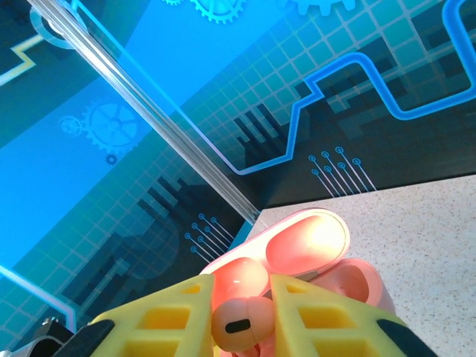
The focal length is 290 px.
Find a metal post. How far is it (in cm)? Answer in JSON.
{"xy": [88, 47], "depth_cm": 74.3}
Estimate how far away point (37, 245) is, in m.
0.633
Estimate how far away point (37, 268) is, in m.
0.625
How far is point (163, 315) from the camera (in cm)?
7.1
